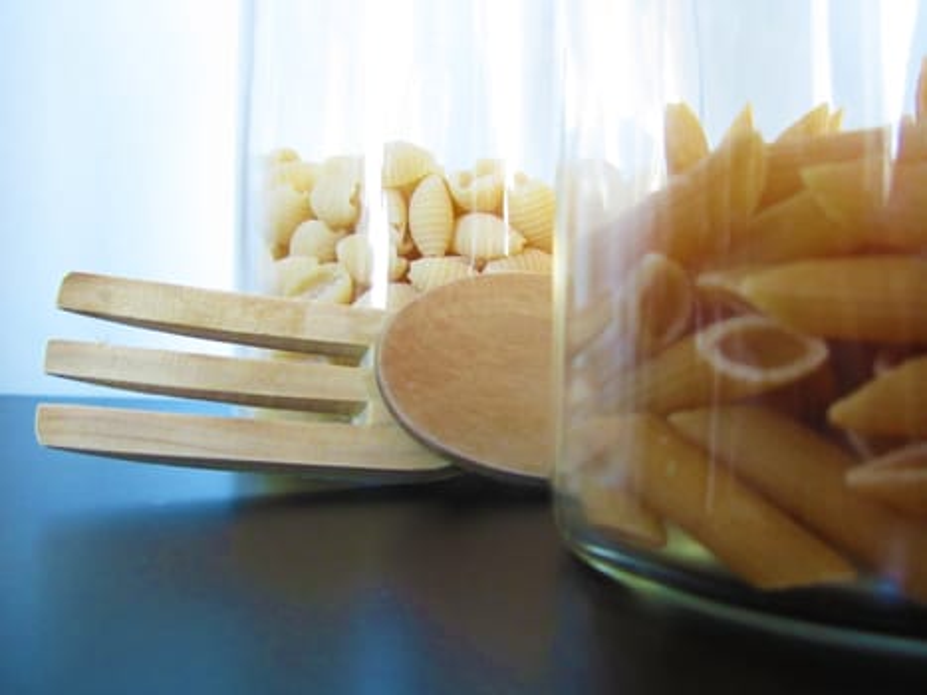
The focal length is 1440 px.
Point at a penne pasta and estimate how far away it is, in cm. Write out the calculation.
Pixel: (713, 505)
Opposite edges: (590, 421), (846, 580)
Size in pixels = √((846 − 590)² + (580 − 421)²) = 301 px
Physical size ≈ 4.7 cm
Depth = focal length × physical size / size in pixels = 1440 × 4.7 / 301 = 22.5 cm
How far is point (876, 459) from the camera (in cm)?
21.4
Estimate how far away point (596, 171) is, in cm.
27.0
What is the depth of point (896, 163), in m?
0.221
